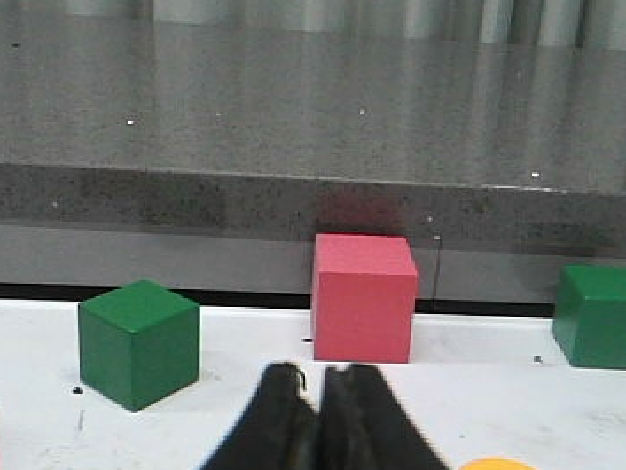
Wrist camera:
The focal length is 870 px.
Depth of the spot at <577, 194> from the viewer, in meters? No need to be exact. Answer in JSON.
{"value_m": 0.57}

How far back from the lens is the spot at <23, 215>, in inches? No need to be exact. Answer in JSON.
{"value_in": 22}

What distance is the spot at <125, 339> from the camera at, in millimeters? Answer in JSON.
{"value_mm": 455}

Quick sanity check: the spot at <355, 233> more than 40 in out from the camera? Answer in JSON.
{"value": false}

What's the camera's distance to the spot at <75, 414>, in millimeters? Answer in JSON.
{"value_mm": 465}

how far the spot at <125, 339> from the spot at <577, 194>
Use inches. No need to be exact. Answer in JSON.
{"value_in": 12}

